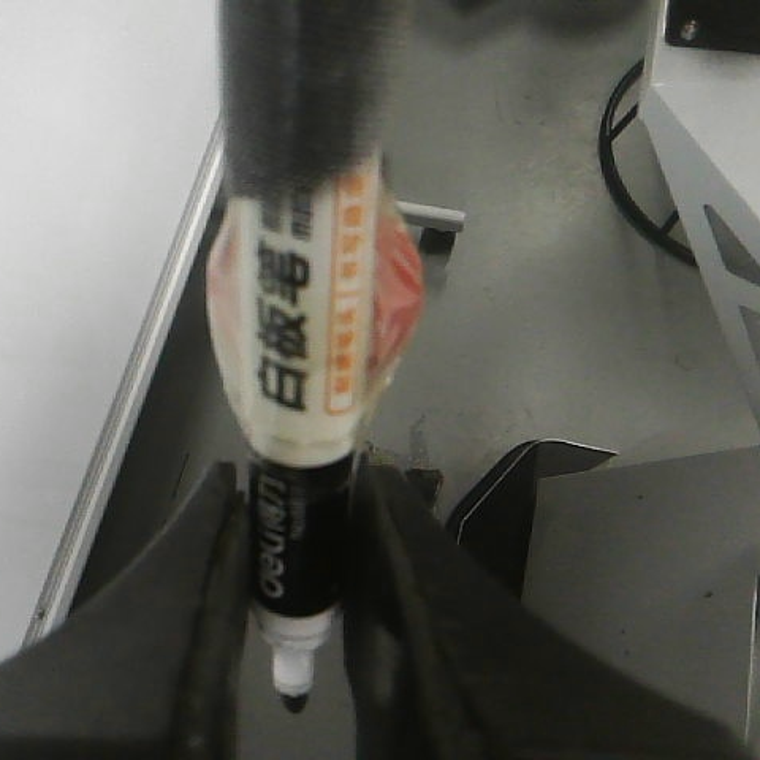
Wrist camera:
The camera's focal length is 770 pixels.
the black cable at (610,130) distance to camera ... 51.6 inches
